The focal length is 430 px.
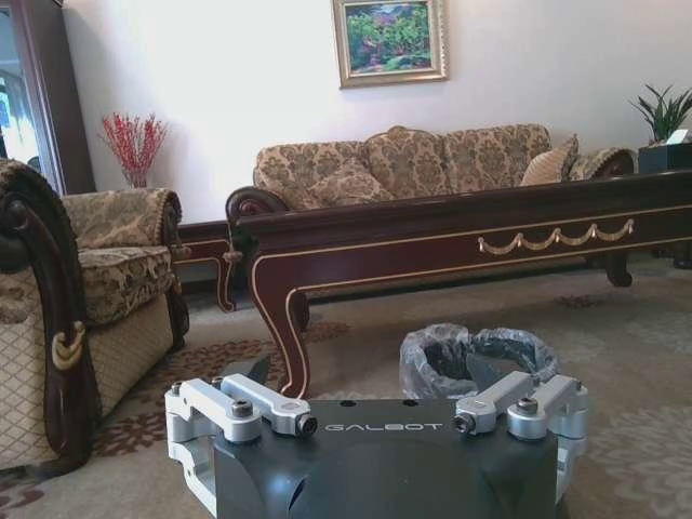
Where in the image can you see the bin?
[477, 358]

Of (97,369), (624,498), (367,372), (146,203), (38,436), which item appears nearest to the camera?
(624,498)

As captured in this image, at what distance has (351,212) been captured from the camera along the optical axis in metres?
1.063

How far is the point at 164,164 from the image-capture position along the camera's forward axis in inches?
119.28

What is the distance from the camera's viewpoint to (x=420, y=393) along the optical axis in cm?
59.6

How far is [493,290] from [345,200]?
38.14 inches

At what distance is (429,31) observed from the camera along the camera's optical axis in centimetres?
309.4

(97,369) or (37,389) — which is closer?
(37,389)

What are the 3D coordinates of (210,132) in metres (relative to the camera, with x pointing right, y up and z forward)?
(-0.984, 0.951, 3.035)

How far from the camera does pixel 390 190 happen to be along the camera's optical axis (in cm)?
287.3

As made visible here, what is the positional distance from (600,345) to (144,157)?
2861 mm

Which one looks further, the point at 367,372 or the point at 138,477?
the point at 367,372

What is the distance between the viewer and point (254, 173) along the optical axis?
280.0 cm

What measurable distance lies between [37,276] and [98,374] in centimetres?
32.1

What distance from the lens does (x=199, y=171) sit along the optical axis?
3.060 meters

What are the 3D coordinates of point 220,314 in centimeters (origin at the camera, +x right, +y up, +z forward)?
(-71.1, -27.0, 236.7)

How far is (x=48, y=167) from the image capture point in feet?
8.369

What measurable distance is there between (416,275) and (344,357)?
48.2 cm
